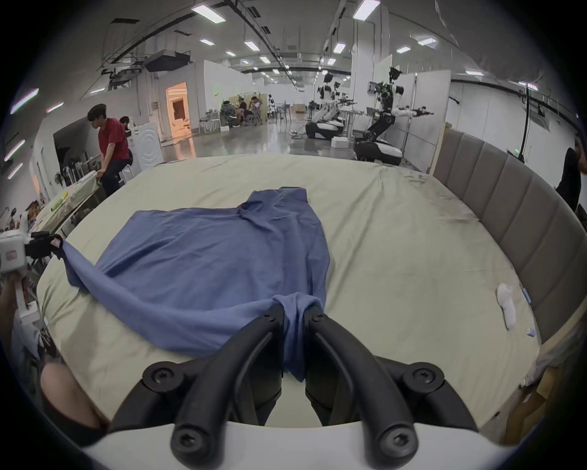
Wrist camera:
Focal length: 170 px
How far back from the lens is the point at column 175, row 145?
Somewhere near 160.9in.
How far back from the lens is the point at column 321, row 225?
Somewhere near 15.9in.
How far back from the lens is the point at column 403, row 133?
Somewhere near 99.9in.
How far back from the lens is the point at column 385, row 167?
Somewhere near 32.9in.
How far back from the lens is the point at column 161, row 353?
Somewhere near 6.1in.
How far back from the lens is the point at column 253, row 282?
Somewhere near 11.4in.
